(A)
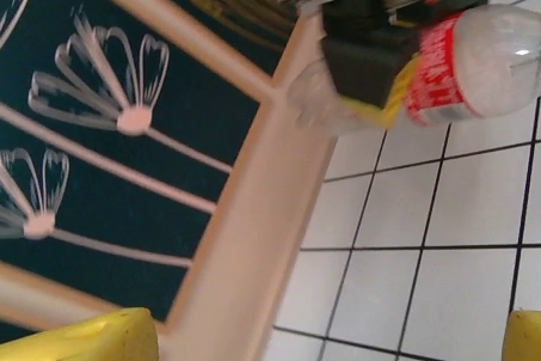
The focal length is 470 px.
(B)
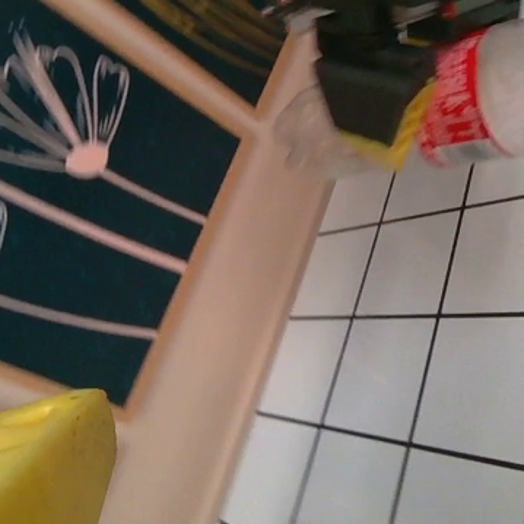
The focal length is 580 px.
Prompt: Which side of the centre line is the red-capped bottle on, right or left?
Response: right

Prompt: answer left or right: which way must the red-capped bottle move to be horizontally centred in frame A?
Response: left

